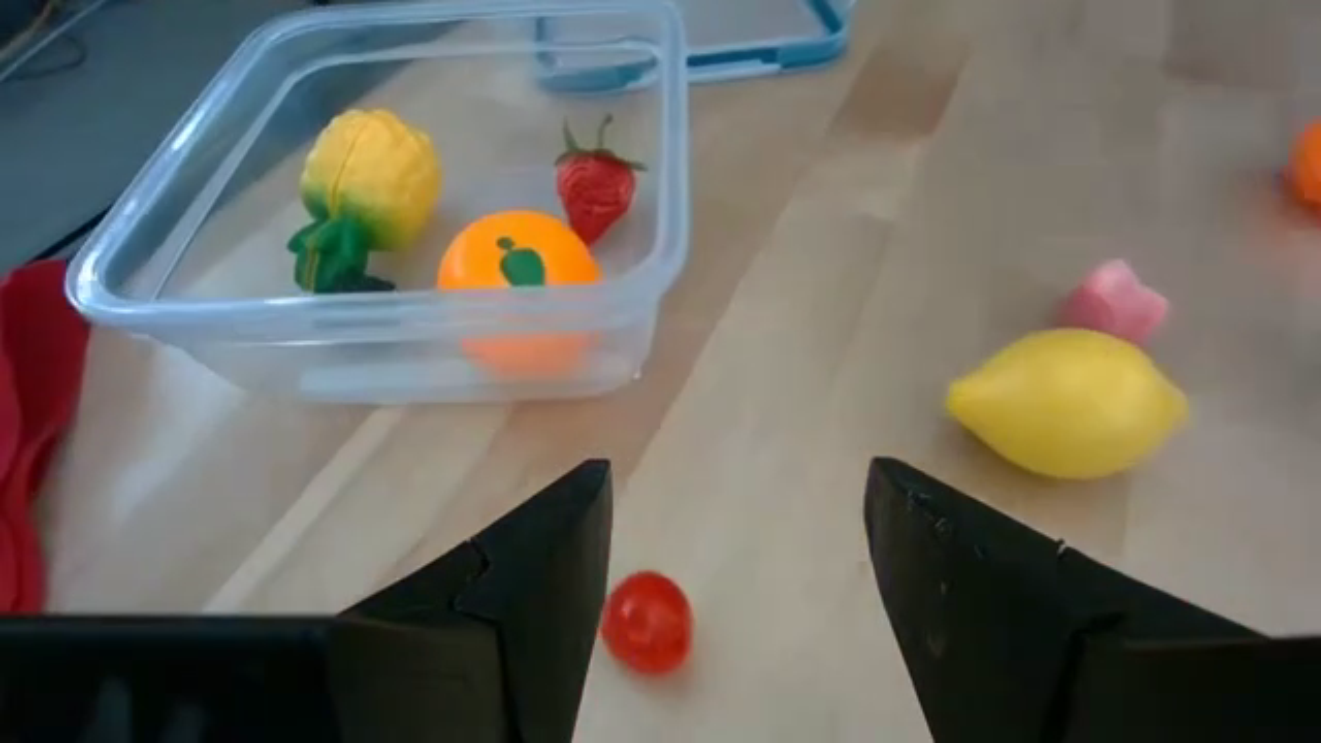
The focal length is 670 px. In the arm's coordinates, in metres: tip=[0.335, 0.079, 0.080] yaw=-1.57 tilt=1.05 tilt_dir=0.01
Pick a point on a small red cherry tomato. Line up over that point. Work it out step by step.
Small red cherry tomato: at (649, 616)
Going straight down, the gripper lands at: (712, 663)
Offset right in the image ≈ -0.016 m
Offset up in the image ≈ 0.005 m
Image right, in the arm's axes = (cos(yaw), sin(yaw)) = (cos(-1.57), sin(-1.57)) = (0.001, -1.000)
Image up, in the arm's axes = (-sin(yaw), cos(yaw)) = (1.000, 0.001)
Move = offset right × image right + offset up × image up = -0.016 × (0.001, -1.000) + 0.005 × (1.000, 0.001) = (0.005, 0.016) m
Goal = tip + move = (0.335, 0.079) + (0.005, 0.016) = (0.340, 0.095) m
Length of the move = √(0.005² + 0.016²) = 0.017 m
Lined up before moving (within 0.02 m)? 0.017 < 0.02, so yes
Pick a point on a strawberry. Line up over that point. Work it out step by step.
Strawberry: at (593, 174)
Going straight down, the gripper lands at: (712, 663)
Offset right in the image ≈ -0.040 m
Offset up in the image ≈ 0.173 m
Image right, in the arm's axes = (cos(yaw), sin(yaw)) = (cos(-1.57), sin(-1.57)) = (0.001, -1.000)
Image up, in the arm's axes = (-sin(yaw), cos(yaw)) = (1.000, 0.001)
Move = offset right × image right + offset up × image up = -0.040 × (0.001, -1.000) + 0.173 × (1.000, 0.001) = (0.173, 0.040) m
Goal = tip + move = (0.335, 0.079) + (0.173, 0.040) = (0.508, 0.119) m
Length of the move = √(0.173² + 0.040²) = 0.178 m
Lined up before moving (within 0.02 m)? 0.178 ≥ 0.02, so no
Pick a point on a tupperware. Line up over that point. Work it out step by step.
Tupperware: at (221, 259)
Going straight down, the gripper lands at: (712, 663)
Offset right in the image ≈ -0.199 m
Offset up in the image ≈ 0.161 m
Image right, in the arm's axes = (cos(yaw), sin(yaw)) = (cos(-1.57), sin(-1.57)) = (0.001, -1.000)
Image up, in the arm's axes = (-sin(yaw), cos(yaw)) = (1.000, 0.001)
Move = offset right × image right + offset up × image up = -0.199 × (0.001, -1.000) + 0.161 × (1.000, 0.001) = (0.161, 0.199) m
Goal = tip + move = (0.335, 0.079) + (0.161, 0.199) = (0.496, 0.278) m
Length of the move = √(0.161² + 0.199²) = 0.256 m
Lined up before moving (within 0.02 m)? 0.256 ≥ 0.02, so no
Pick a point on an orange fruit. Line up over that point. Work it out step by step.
Orange fruit: at (517, 248)
Going straight down, the gripper lands at: (712, 663)
Offset right in the image ≈ -0.056 m
Offset up in the image ≈ 0.103 m
Image right, in the arm's axes = (cos(yaw), sin(yaw)) = (cos(-1.57), sin(-1.57)) = (0.001, -1.000)
Image up, in the arm's axes = (-sin(yaw), cos(yaw)) = (1.000, 0.001)
Move = offset right × image right + offset up × image up = -0.056 × (0.001, -1.000) + 0.103 × (1.000, 0.001) = (0.103, 0.056) m
Goal = tip + move = (0.335, 0.079) + (0.103, 0.056) = (0.438, 0.135) m
Length of the move = √(0.103² + 0.056²) = 0.117 m
Lined up before moving (within 0.02 m)? 0.117 ≥ 0.02, so no
